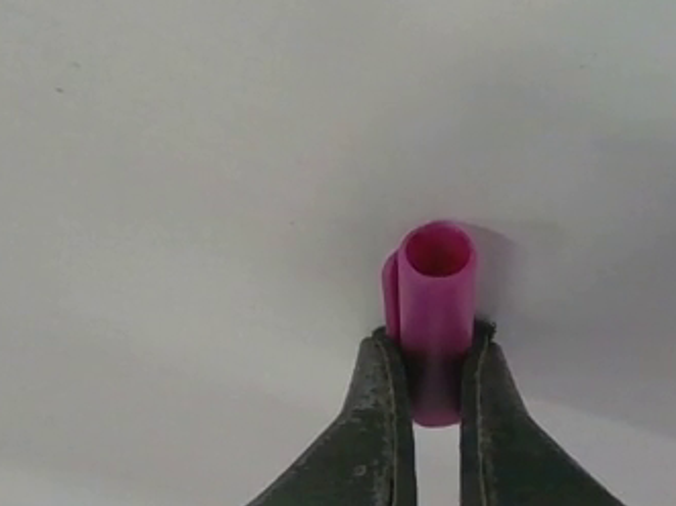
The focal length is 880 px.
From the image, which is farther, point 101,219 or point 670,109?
point 101,219

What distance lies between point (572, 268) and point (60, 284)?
80 millimetres

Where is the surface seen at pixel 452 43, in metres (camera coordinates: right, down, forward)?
(0.013, -0.024, 0.100)

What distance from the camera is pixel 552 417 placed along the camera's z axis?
17.1 centimetres

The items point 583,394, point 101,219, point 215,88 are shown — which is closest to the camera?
point 215,88

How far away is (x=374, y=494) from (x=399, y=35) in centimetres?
5.0

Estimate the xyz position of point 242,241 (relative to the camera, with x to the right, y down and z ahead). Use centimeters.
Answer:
(-1.4, -0.2, 13.2)

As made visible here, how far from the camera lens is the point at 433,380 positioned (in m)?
0.118

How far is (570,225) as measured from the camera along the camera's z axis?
0.124 m

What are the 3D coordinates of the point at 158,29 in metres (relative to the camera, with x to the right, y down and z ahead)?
(-0.020, -0.025, 0.102)

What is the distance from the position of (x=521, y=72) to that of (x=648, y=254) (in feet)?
0.137

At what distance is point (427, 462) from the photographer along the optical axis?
0.091 m

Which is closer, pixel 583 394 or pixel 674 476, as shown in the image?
pixel 583 394

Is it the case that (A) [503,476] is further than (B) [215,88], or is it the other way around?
(B) [215,88]

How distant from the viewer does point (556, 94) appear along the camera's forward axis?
0.104 m

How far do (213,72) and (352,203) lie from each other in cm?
2.8

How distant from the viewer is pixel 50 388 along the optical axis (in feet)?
0.563

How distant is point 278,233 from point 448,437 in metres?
0.045

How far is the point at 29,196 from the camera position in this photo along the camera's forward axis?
0.127 metres

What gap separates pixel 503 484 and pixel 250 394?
0.092 metres

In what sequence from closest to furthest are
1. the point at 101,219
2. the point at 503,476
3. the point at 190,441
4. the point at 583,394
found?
the point at 503,476
the point at 101,219
the point at 583,394
the point at 190,441

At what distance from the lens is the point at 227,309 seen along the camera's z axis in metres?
0.147

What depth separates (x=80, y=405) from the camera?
176 mm
